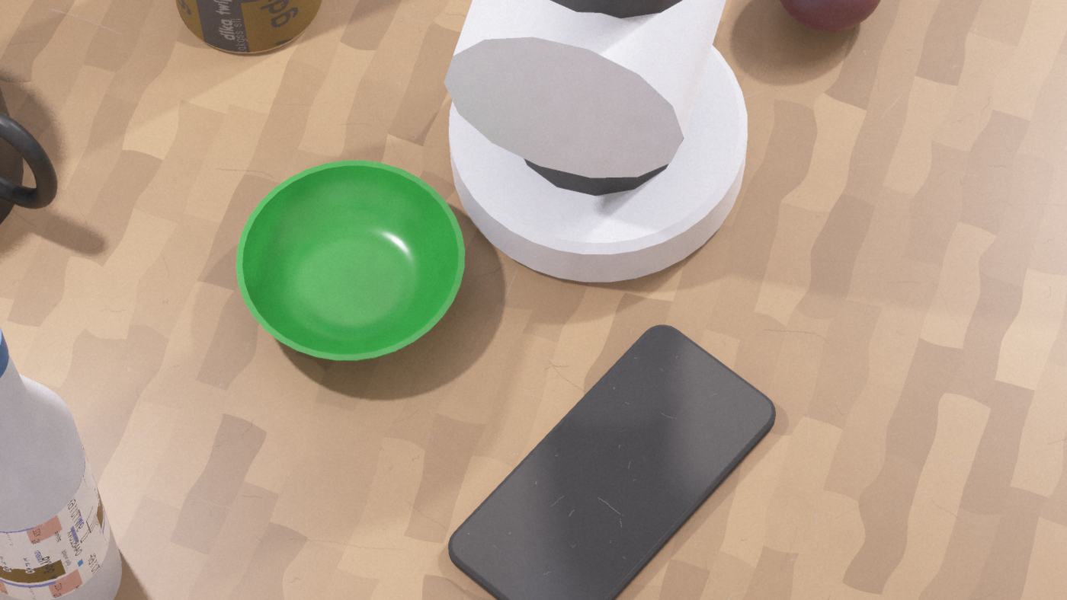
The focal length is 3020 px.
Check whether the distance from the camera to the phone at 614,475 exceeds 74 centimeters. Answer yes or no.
Yes.

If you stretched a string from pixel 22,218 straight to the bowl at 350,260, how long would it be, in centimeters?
16

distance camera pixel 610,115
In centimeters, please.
132

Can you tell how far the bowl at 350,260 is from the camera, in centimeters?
144

